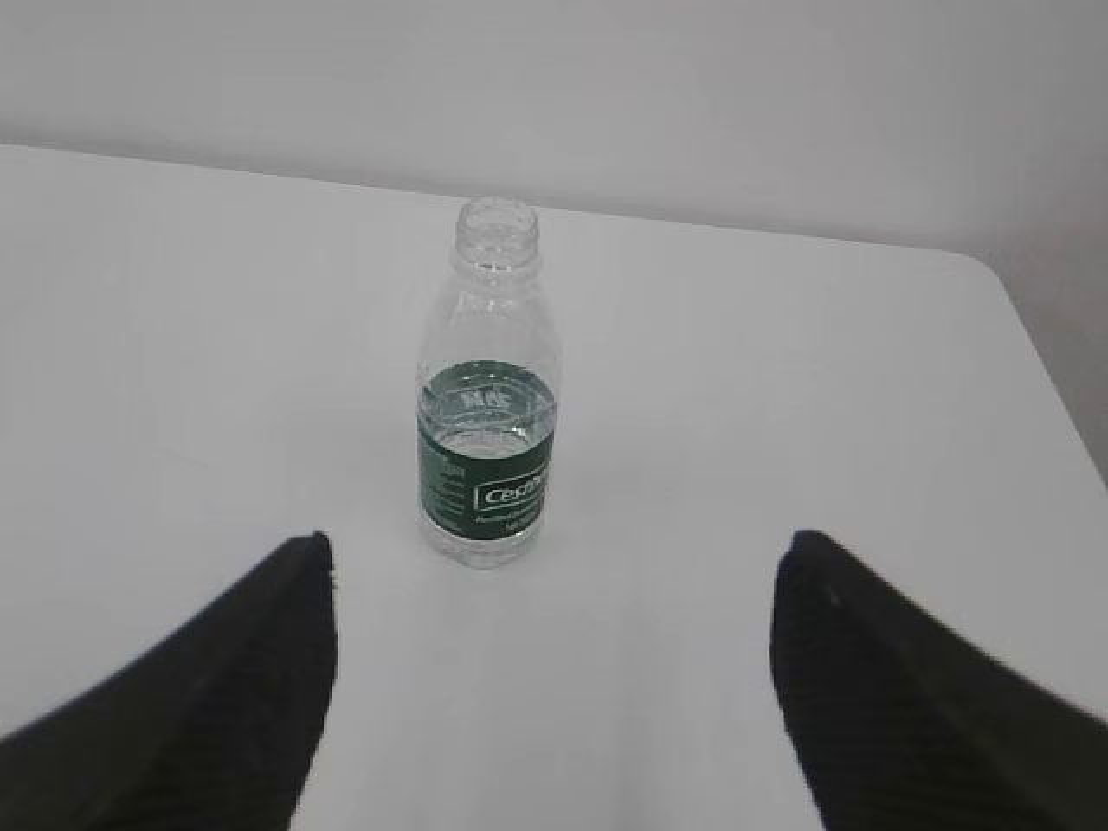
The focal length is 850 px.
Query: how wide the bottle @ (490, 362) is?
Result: 0.055 meters.
